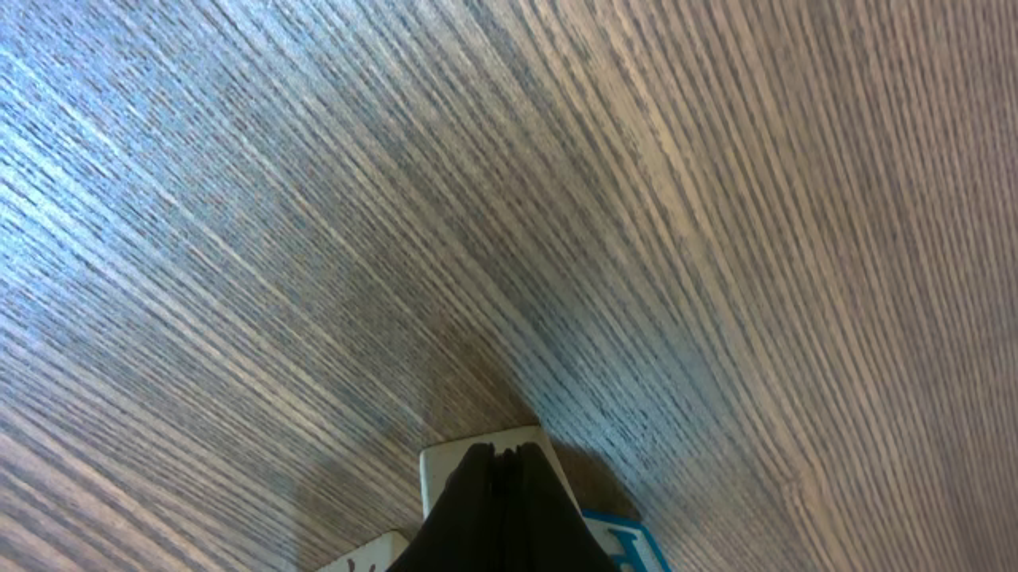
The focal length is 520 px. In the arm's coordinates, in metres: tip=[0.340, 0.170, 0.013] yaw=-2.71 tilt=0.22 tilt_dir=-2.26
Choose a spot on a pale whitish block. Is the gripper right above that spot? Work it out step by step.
Pale whitish block: at (442, 455)
Going straight down, the gripper lands at: (484, 396)
Offset right in the image ≈ -0.010 m
Offset up in the image ≈ -0.013 m
Image right, in the arm's axes = (cos(yaw), sin(yaw)) = (cos(-2.71), sin(-2.71)) = (-0.908, -0.418)
Image up, in the arm's axes = (-sin(yaw), cos(yaw)) = (0.418, -0.908)
Move = offset right × image right + offset up × image up = -0.010 × (-0.908, -0.418) + (-0.013) × (0.418, -0.908) = (0.004, 0.016) m
Target = tip + move = (0.340, 0.170) + (0.004, 0.016) = (0.344, 0.186) m
Length of the move = √(0.004² + 0.016²) = 0.016 m
Lined up (within 0.02 m)? 0.016 < 0.02, so yes
